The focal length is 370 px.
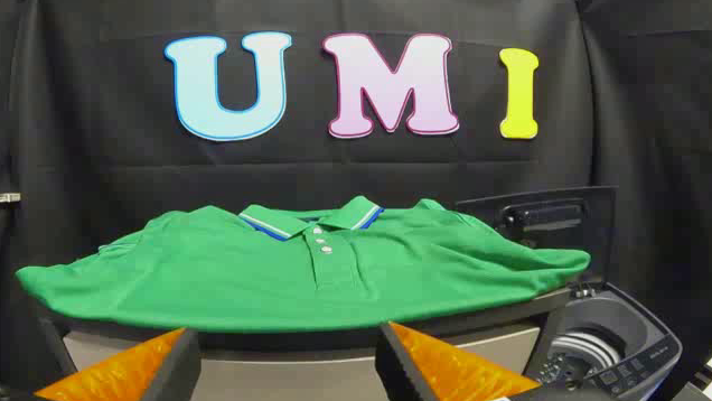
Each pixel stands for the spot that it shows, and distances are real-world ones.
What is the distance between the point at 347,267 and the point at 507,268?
128mm

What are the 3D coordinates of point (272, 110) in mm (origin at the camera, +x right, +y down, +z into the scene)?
(-214, -272, 917)

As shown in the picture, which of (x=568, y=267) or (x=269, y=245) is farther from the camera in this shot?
(x=269, y=245)

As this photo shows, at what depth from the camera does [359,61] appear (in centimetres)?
94.0

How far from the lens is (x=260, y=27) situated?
2.839 feet

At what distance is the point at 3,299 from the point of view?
0.673 meters

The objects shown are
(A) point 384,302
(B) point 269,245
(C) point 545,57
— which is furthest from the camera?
(C) point 545,57

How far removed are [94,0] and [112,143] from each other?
51.8 cm

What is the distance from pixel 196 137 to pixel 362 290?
0.811 metres

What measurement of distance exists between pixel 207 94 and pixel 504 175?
915mm

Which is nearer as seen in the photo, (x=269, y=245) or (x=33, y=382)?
(x=269, y=245)

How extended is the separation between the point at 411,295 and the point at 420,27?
3.227 ft

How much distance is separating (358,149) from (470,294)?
2.582 ft

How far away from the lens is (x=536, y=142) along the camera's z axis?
109.6 centimetres

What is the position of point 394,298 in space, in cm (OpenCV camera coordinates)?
(2.8, 7.5, 23.9)

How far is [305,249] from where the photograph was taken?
13.43 inches

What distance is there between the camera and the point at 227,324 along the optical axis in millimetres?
203

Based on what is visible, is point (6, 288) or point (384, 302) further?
point (6, 288)

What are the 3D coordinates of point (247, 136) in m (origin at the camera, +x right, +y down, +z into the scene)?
(-0.280, -0.194, 0.917)

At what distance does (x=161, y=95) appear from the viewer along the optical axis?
84.4 centimetres

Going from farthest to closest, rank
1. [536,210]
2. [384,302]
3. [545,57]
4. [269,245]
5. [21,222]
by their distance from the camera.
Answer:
1. [545,57]
2. [21,222]
3. [536,210]
4. [269,245]
5. [384,302]

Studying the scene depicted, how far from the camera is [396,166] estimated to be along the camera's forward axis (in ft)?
3.333

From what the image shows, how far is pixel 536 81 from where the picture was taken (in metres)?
1.059
